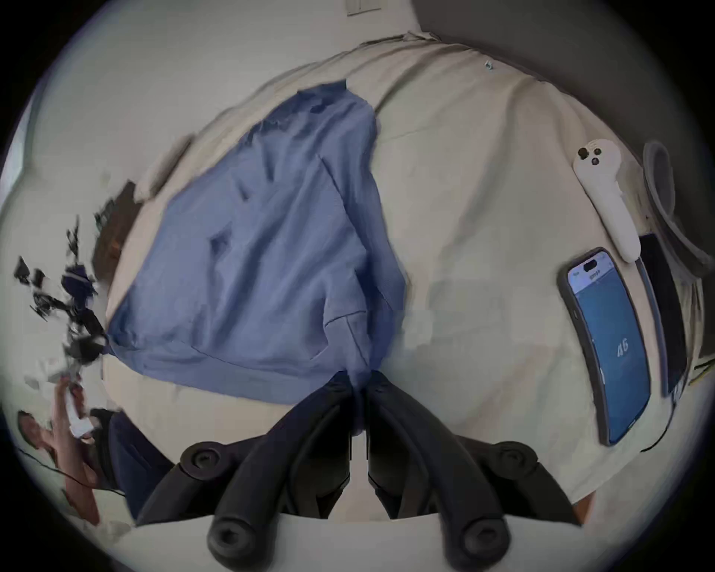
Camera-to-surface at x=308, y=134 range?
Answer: ~24 centimeters
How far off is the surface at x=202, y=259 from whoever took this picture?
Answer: ~24 centimeters
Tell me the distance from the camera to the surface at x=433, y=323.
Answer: ~15 centimeters
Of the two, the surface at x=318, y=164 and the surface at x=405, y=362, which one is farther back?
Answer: the surface at x=318, y=164
